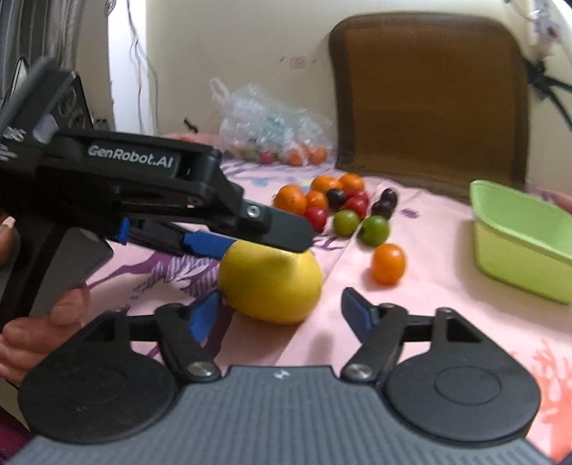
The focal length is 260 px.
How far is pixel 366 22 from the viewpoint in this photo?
0.357 metres

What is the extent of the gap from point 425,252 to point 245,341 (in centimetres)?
18.3

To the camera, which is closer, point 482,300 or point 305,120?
point 482,300

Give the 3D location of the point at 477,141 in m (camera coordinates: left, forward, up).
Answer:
(-0.339, 0.346, 0.150)

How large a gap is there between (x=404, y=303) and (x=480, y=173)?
357mm

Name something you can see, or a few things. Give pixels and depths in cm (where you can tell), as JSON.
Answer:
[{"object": "large yellow lemon", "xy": [270, 284], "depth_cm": 12.9}, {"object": "green tray", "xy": [518, 239]}]

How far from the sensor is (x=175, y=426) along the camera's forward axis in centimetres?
3.7

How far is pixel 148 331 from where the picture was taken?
7.9 cm

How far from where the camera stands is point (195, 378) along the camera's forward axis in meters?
0.053

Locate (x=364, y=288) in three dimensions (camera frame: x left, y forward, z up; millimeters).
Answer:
(-64, 188, -44)

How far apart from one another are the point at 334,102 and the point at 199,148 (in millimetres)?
480

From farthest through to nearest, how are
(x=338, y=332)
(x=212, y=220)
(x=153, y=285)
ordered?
(x=153, y=285) > (x=338, y=332) > (x=212, y=220)

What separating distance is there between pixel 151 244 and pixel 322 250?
0.472 feet

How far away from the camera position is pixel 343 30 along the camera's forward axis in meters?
0.387

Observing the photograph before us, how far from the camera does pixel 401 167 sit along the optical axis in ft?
1.432

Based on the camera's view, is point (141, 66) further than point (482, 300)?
Yes

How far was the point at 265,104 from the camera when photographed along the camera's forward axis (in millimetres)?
532

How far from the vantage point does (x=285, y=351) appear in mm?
148
